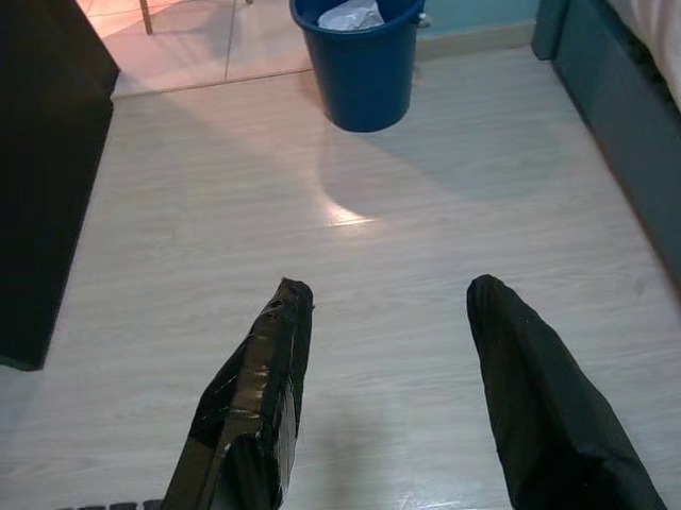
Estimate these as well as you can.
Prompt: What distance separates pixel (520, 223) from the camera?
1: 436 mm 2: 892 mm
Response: 2: 892 mm

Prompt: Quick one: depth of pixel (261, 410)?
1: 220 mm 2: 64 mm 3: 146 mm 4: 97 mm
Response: 2: 64 mm

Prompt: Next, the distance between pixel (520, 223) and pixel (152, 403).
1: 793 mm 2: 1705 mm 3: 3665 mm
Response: 1: 793 mm

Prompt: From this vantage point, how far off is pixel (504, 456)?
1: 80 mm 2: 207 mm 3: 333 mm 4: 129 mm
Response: 1: 80 mm

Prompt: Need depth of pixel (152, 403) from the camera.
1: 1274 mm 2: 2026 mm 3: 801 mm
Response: 3: 801 mm

